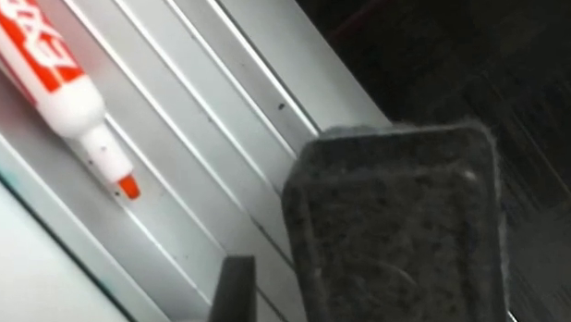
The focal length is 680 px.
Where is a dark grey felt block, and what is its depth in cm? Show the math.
Position in the image: (396, 273)
Edge pixels: (299, 287), (505, 276)
Span in pixels = √((505 − 299)² + (287 − 276)²) = 206 px
Actual span ≈ 5.2 cm
Depth = focal length × actual span / span in pixels = 680 × 5.2 / 206 = 17.2 cm
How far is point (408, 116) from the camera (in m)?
1.283
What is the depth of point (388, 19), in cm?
122.8
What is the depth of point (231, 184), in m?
0.207
